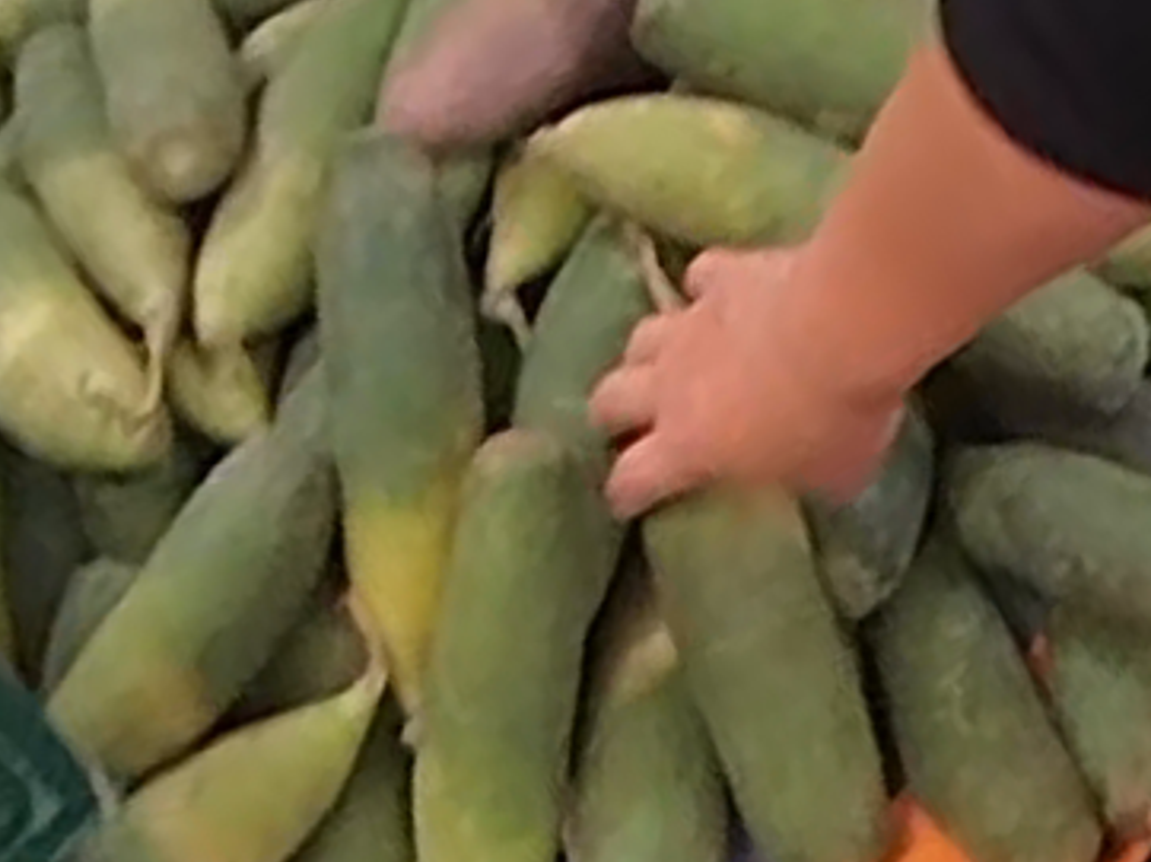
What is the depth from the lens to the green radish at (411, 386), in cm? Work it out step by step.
Edge pixels: (387, 136), (408, 710)
Actual span across the line of sight ≈ 21.2 cm
Apparent span = sqrt((408 - 387)^2 + (710 - 136)^2) = 574 px
Focal length ≈ 1970 px
Distance = focal length * actual span / apparent span = 1970 * 21.2 / 574 = 72.8 cm
